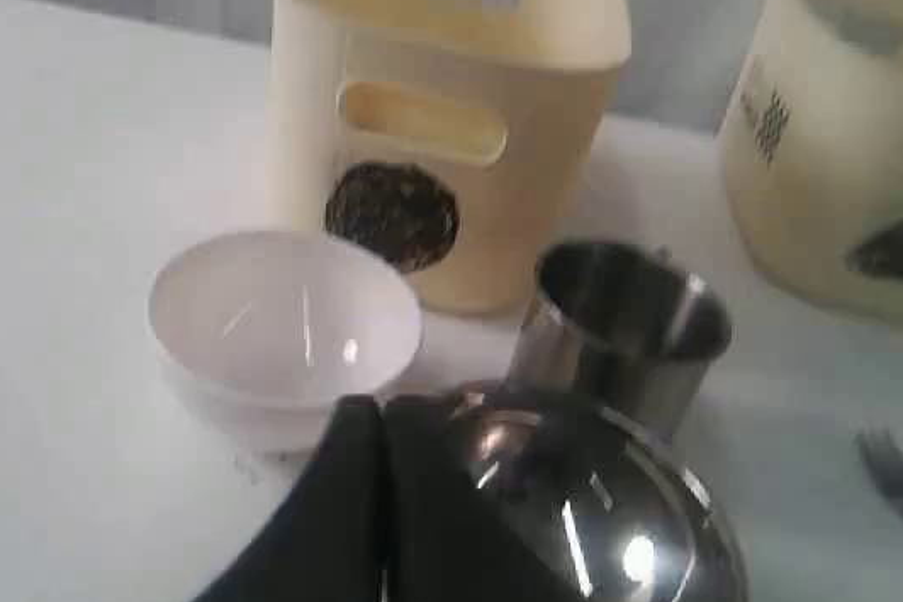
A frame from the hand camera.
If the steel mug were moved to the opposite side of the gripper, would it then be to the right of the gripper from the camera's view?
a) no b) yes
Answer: a
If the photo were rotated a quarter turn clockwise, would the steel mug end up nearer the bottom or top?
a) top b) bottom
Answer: b
